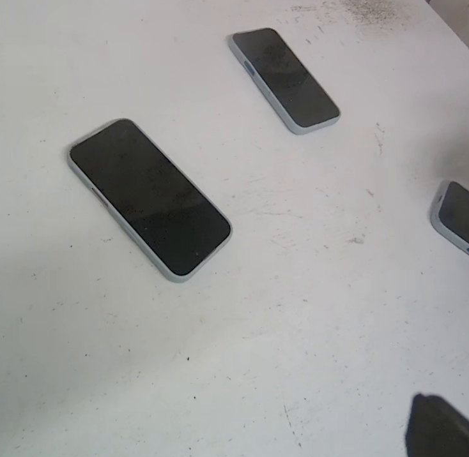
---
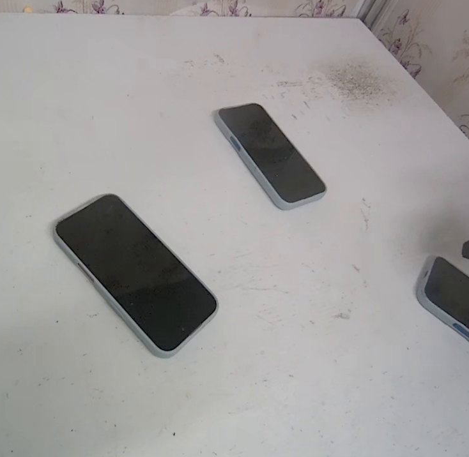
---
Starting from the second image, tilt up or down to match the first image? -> Down.
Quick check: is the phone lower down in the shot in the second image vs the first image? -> Yes.
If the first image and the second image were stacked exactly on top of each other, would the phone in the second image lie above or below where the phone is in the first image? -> Below.
